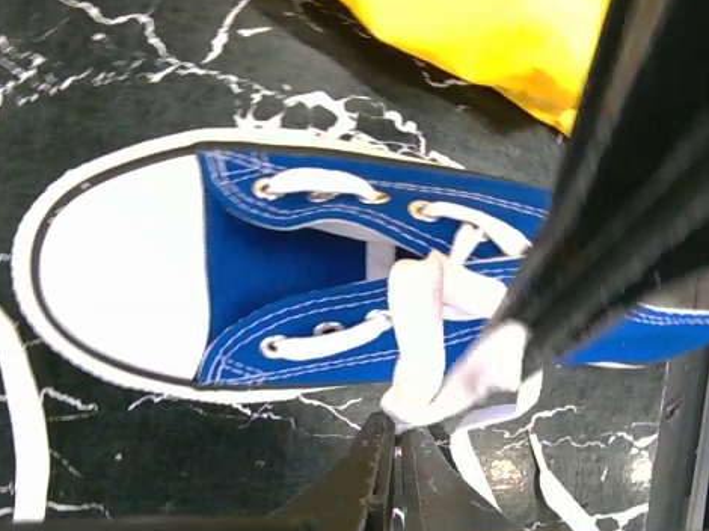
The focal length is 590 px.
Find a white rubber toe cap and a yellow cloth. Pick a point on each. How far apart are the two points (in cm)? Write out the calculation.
White rubber toe cap: at (121, 263), depth ~ 16.9 cm
Yellow cloth: at (522, 41), depth ~ 20.1 cm
Offset across the image ~ 14.7 cm
Depth offset = 20.1 - 16.9 = 3.2 cm
Straight-line distance = sqrt(offset across the image**2 + depth offset**2) = sqrt(14.7**2 + 3.2**2) = 15.0 cm
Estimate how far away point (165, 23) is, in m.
0.203
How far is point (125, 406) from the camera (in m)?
0.210
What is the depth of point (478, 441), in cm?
25.2
